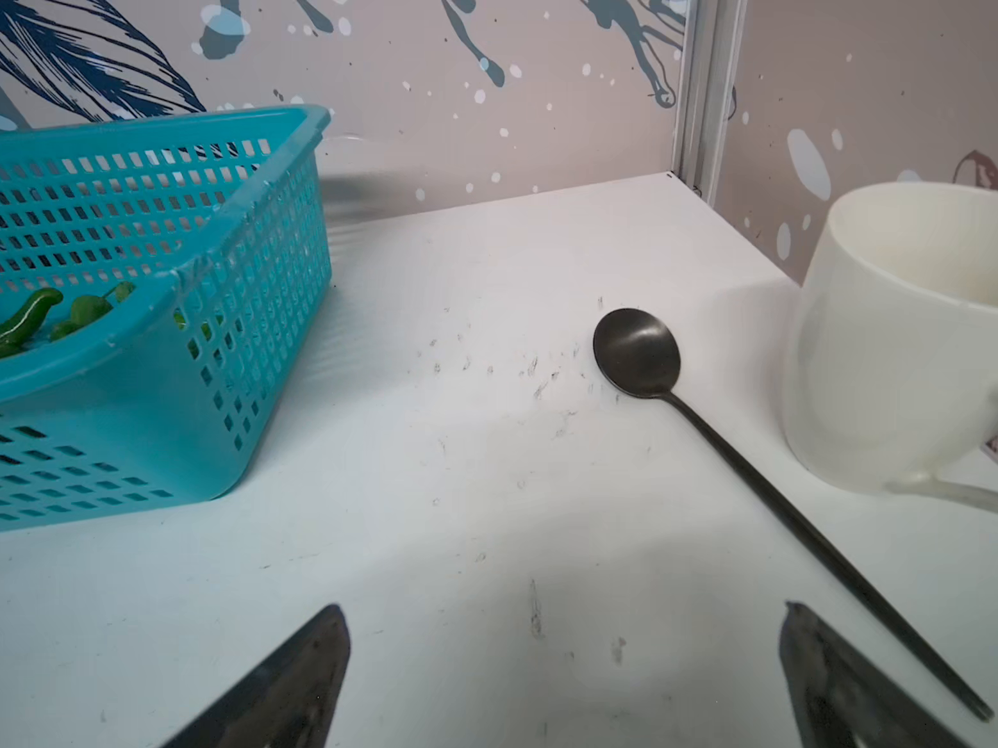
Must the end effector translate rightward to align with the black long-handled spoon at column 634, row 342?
yes

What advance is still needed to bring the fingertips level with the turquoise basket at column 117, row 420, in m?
0.067 meters

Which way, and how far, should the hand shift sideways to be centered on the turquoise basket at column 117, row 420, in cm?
left: 16.0 centimeters

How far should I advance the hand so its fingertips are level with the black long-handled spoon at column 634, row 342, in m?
0.171 meters

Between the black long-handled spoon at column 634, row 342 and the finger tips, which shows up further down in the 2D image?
the finger tips

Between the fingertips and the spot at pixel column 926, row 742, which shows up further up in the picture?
the fingertips

